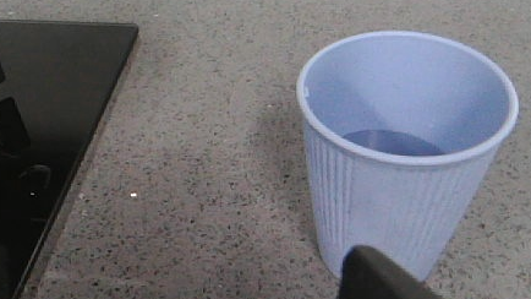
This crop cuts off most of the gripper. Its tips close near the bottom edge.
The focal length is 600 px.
How much do the fingers need to go left or right to get in line with the pale blue ribbed cup? [millimeters] Answer in JSON. Count left as positive.
Answer: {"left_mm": -108}
Distance of the pale blue ribbed cup from the lens? [millimeters] Answer in JSON.
Answer: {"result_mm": 281}
